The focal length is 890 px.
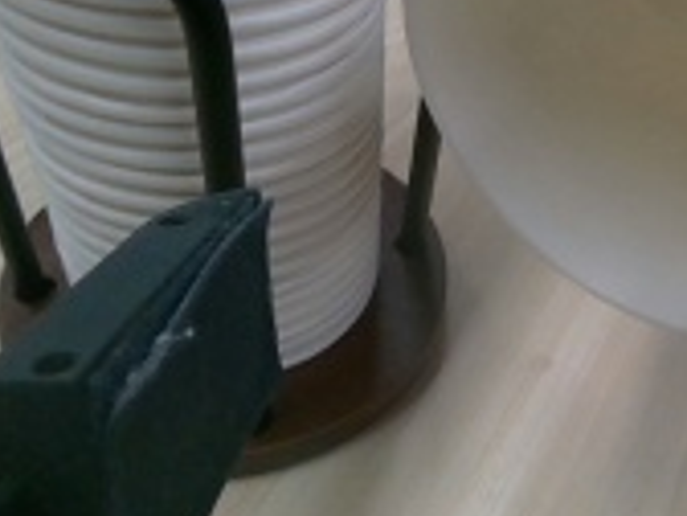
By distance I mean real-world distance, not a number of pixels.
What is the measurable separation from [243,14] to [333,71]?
2.4 centimetres

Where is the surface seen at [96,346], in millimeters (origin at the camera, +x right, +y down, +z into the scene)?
(-18, 6, 71)

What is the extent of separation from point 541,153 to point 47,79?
0.281 feet

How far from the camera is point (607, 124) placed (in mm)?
117

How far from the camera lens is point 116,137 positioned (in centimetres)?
16.2

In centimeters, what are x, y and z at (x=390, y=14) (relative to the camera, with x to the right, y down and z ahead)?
(1.9, -9.5, 34.5)

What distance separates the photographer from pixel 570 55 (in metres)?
0.113

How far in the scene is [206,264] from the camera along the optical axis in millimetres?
85

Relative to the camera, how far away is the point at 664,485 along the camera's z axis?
0.209m

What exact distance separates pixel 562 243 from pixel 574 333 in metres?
0.116

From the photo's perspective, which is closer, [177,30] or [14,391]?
[14,391]

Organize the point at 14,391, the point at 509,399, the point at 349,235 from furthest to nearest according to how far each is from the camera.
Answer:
1. the point at 509,399
2. the point at 349,235
3. the point at 14,391

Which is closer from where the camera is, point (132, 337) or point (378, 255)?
point (132, 337)

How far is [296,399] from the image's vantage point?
0.687 feet

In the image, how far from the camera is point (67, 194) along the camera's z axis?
183 mm

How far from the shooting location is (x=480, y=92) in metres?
0.125

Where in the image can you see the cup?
(664, 137)
